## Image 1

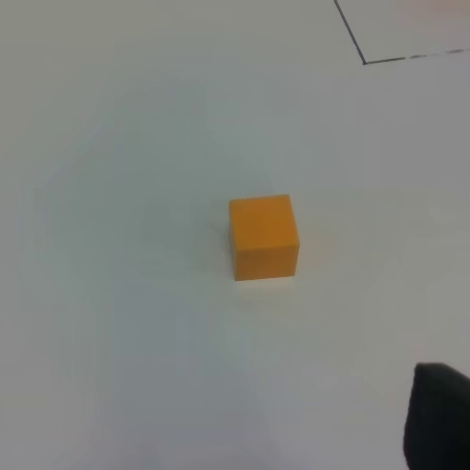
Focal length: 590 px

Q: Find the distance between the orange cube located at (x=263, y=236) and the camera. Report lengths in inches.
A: 14.3 inches.
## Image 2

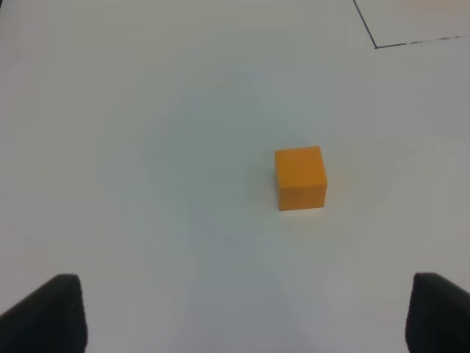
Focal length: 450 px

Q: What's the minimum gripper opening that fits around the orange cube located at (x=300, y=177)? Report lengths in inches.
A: 1.6 inches.
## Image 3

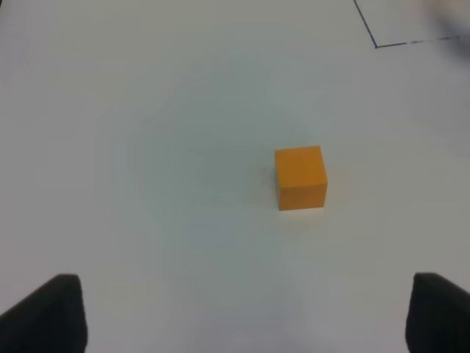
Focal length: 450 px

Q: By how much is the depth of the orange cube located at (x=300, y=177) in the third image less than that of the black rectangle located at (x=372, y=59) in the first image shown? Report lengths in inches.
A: 5.4 inches.
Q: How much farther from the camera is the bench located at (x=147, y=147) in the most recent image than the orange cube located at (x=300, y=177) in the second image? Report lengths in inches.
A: 3.0 inches.
